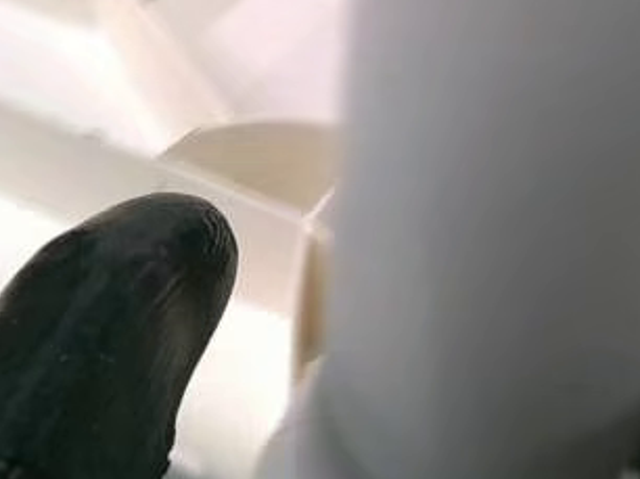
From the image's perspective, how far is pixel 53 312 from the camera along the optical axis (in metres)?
0.069

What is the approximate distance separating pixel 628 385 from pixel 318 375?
3.1cm

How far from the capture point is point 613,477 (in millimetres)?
77

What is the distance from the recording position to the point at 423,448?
72 millimetres

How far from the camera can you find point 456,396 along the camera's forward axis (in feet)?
0.218

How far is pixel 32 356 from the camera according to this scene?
6.5 cm

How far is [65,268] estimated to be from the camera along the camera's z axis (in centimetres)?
7.4

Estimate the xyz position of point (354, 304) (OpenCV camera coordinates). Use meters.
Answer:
(0.003, 0.005, 0.070)

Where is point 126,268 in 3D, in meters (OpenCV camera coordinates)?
(-0.017, 0.002, 0.076)

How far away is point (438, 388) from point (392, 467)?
0.041 ft

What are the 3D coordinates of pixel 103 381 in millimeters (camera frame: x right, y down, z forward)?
(-16, 11, 68)

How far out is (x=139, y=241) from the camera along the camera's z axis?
0.080 m

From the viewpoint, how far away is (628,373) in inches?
2.49

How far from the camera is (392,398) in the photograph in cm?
7.1

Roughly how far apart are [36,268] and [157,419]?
0.016m

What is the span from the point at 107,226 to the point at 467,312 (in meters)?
0.038
